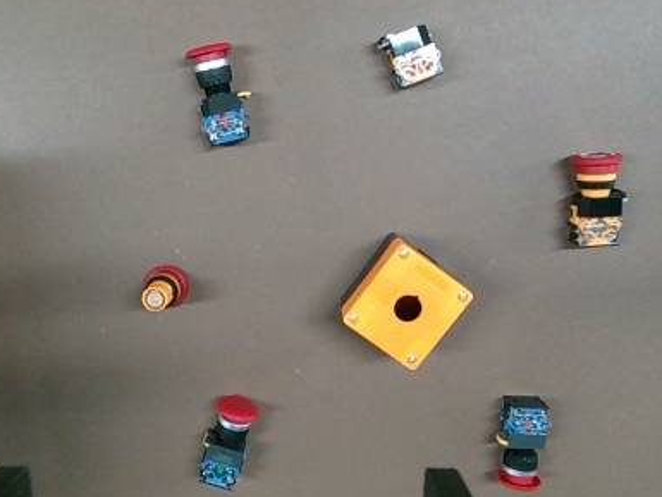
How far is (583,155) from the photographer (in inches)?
22.16

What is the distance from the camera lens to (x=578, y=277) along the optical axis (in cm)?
58.7

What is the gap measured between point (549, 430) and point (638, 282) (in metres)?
0.152

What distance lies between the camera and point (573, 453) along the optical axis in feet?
2.022

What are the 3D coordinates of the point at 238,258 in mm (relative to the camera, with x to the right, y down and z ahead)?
(-81, 9, 575)

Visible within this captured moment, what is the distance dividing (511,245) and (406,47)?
0.189 meters

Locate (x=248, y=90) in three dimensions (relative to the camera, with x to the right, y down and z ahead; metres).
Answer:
(-0.069, -0.131, 0.551)

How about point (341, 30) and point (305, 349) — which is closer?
point (341, 30)

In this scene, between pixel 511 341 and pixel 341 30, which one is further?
pixel 511 341

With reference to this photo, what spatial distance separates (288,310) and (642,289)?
0.306 meters

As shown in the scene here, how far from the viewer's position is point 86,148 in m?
0.555

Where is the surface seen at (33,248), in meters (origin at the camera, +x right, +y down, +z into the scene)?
(-0.262, 0.000, 0.568)

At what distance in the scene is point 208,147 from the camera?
0.558 meters

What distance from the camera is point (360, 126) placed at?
55.9 centimetres

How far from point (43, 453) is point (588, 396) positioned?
1.649 ft

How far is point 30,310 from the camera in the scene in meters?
0.578

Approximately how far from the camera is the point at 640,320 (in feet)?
1.954

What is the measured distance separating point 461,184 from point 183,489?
0.376 m

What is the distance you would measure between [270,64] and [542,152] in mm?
236

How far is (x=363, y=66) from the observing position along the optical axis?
1.807 ft
